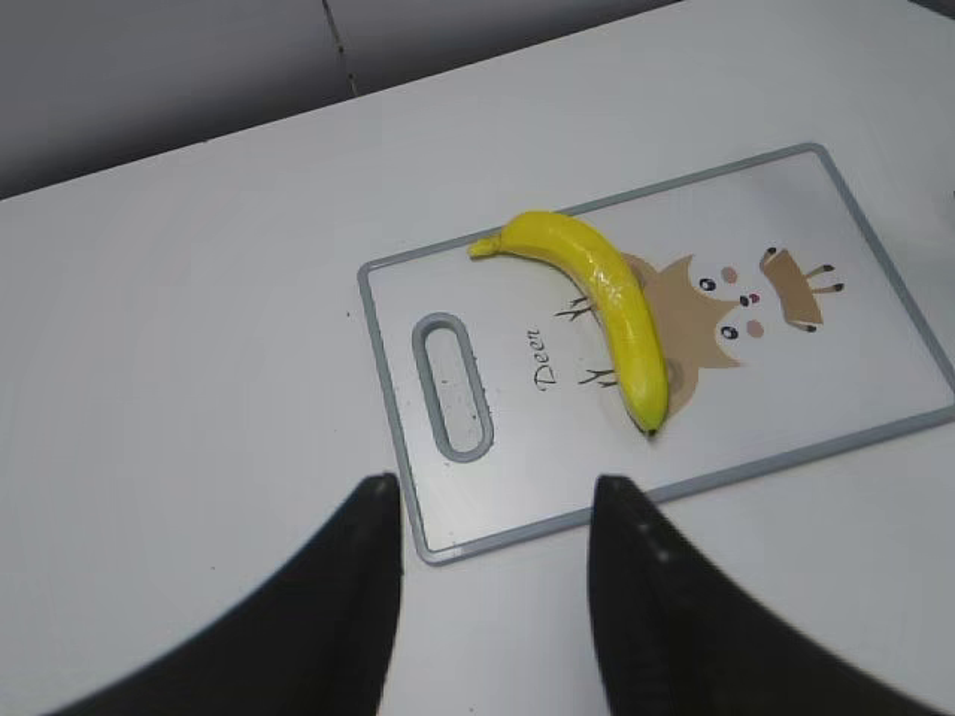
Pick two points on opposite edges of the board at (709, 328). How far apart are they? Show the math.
Actual span ~ 35.7 cm
Opposite edges: (390, 417), (899, 276)
Apparent span = sqrt((899 - 390)**2 + (417 - 276)**2) = 528 px
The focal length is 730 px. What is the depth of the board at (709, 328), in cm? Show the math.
Depth = focal length * actual span / apparent span = 730 * 35.7 / 528 = 49.4 cm
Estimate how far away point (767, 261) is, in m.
0.512
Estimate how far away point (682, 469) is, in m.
0.464
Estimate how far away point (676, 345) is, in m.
0.496
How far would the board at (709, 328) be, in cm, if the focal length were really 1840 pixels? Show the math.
Depth = focal length * actual span / apparent span = 1840 * 35.7 / 528 = 124.4 cm
